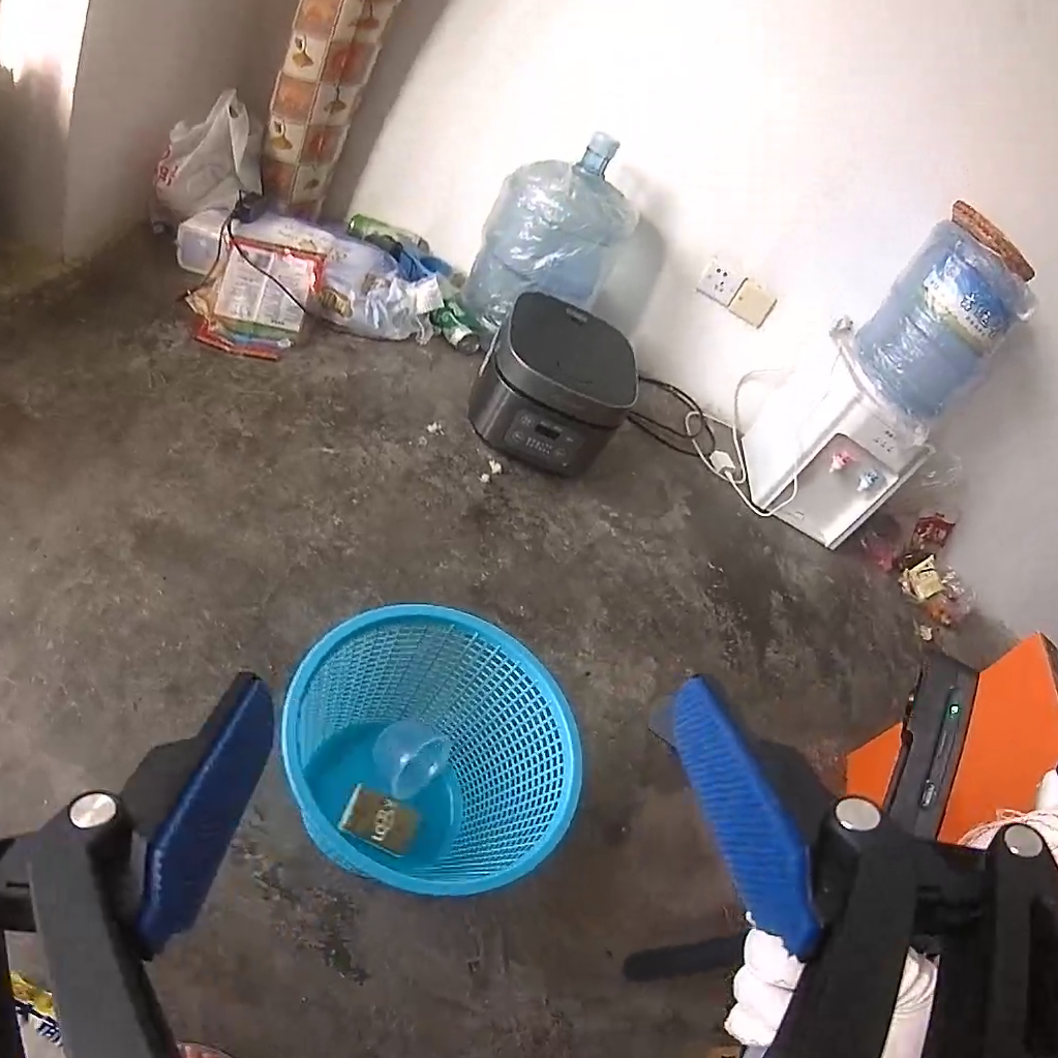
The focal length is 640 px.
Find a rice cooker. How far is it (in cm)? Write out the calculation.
Position in the image: (555, 381)
Edge pixels: (486, 354), (621, 423)
Apparent size = √((621 − 486)² + (423 − 354)²) = 152 px
Real size ≈ 23.3 cm
Distance from the camera = focal length × real size ÷ apparent size = 640 × 23.3 ÷ 152 = 98.1 cm
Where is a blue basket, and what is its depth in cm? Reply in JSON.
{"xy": [517, 759], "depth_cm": 57.9}
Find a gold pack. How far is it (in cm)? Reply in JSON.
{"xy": [382, 818], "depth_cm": 59.2}
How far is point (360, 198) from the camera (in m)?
1.347
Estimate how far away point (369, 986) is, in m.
0.501
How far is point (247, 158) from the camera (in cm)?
108.6
